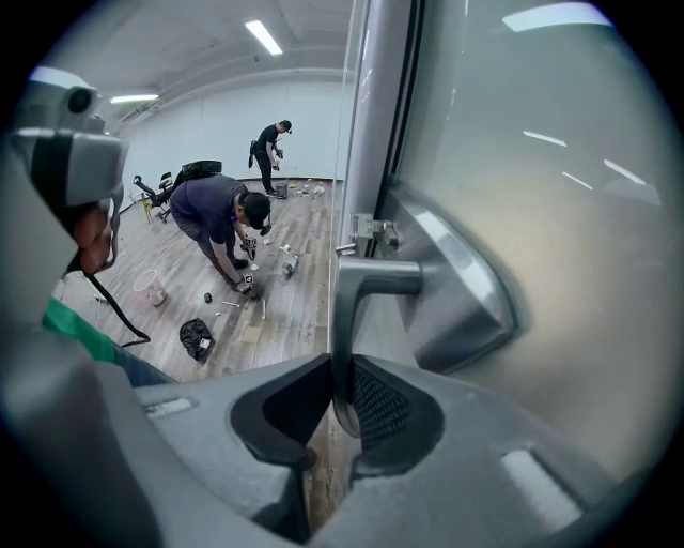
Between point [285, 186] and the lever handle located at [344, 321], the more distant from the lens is point [285, 186].
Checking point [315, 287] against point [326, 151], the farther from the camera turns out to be point [326, 151].
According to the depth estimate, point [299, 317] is 1182 millimetres from the camera.
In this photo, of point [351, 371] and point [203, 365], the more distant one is point [203, 365].
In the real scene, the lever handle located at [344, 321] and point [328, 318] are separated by 1172 millimetres, point to point.
